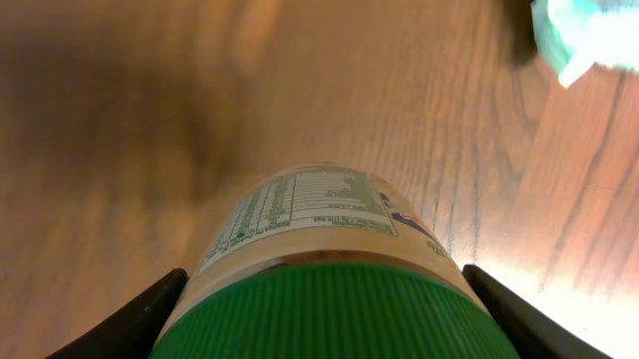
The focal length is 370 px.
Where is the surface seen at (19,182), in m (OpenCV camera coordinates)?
(-0.157, 0.001, 0.193)

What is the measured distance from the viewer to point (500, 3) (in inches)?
9.34

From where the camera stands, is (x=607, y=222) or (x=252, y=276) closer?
(x=252, y=276)

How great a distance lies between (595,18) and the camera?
0.640 ft

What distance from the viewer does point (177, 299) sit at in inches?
2.95

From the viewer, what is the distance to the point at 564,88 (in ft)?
0.801

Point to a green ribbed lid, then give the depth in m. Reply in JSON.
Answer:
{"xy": [338, 324], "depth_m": 0.052}

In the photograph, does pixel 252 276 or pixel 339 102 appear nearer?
pixel 252 276

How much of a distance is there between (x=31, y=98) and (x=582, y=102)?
1.104ft

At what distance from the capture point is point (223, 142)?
0.686 ft

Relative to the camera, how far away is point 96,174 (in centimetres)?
19.8

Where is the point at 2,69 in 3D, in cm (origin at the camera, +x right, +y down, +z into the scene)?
(-16.6, -5.8, 19.2)

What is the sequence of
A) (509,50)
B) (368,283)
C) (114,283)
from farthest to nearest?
(509,50), (114,283), (368,283)

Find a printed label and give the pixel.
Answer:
(303, 211)

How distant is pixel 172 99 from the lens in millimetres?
205

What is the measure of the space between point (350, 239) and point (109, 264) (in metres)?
0.180

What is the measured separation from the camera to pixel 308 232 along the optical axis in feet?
0.232

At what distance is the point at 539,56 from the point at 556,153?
2.61 inches

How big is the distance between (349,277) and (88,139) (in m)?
0.194
